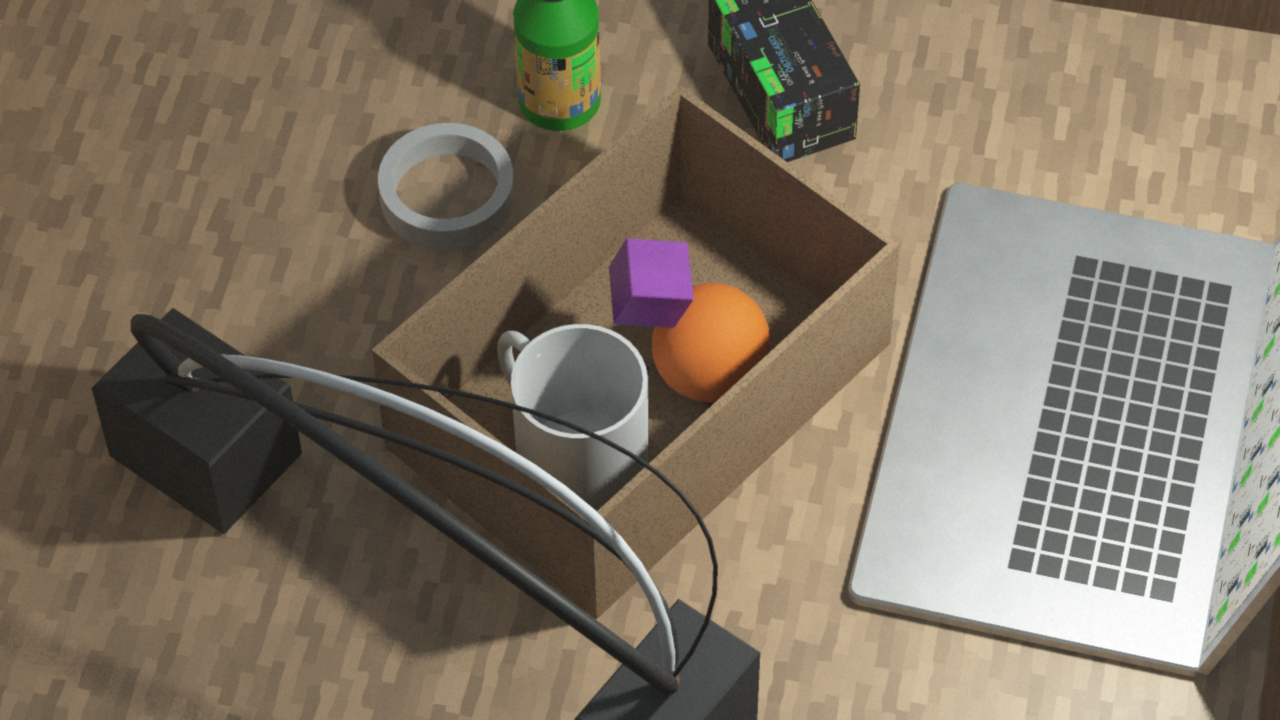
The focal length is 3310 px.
how far is it the cube @ x=650, y=283 to the box @ x=785, y=73
Tell me briefly. From the cube @ x=650, y=283 to the box @ x=785, y=73 it is 0.8 feet.
How far into the scene is the laptop @ x=1083, y=435, counting from the camera? Answer in a sentence. The distance from the camera to the laptop @ x=1083, y=435 is 7.4 feet.
is the cube @ x=650, y=283 closer than 5 feet to the camera
Write 1 for yes and 0 for no. 0
